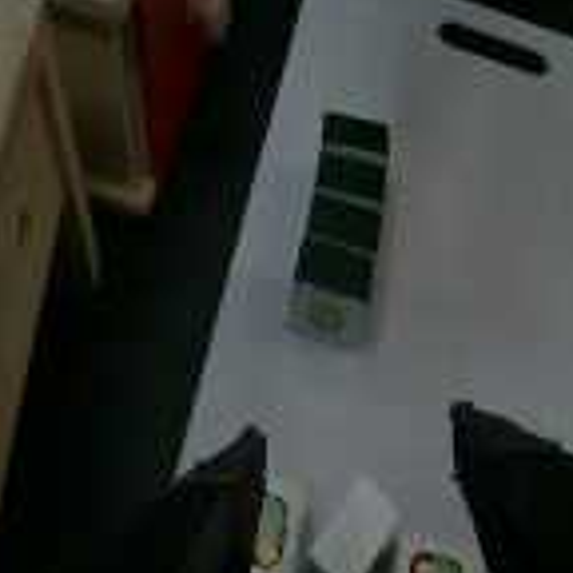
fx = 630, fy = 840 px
viewer distance to the surface at <212, 439> ... 28.8 cm
distance camera to the surface at <276, 161> ... 35.8 cm
Euclidean the surface at <212, 439>–the surface at <487, 220> ... 18.0 cm
estimated depth of the surface at <216, 383> ... 30.0 cm
depth at the surface at <487, 220> ... 35.0 cm
